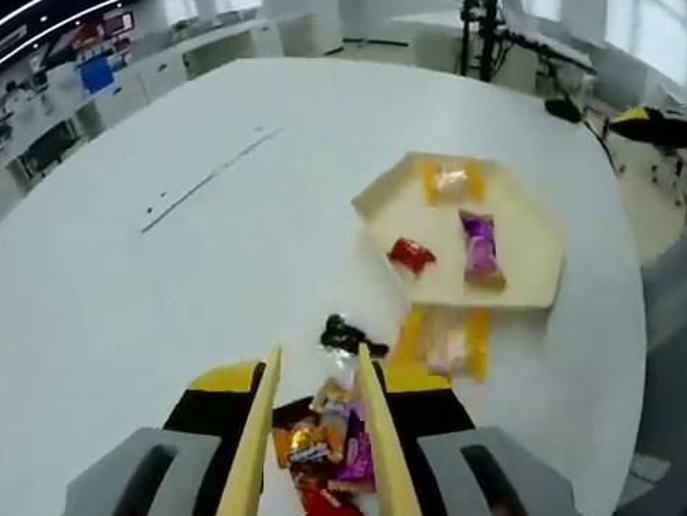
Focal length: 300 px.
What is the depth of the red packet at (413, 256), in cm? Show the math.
True size: about 3.2 cm
Endpoints: (394, 245), (426, 264)
Size in pixels = sqrt((426 - 394)^2 + (264 - 245)^2) = 37 px
Depth = focal length * true size / size in pixels = 300 * 3.2 / 37 = 25.9 cm
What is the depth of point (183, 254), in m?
0.305
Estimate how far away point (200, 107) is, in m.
0.646
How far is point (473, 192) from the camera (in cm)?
28.9
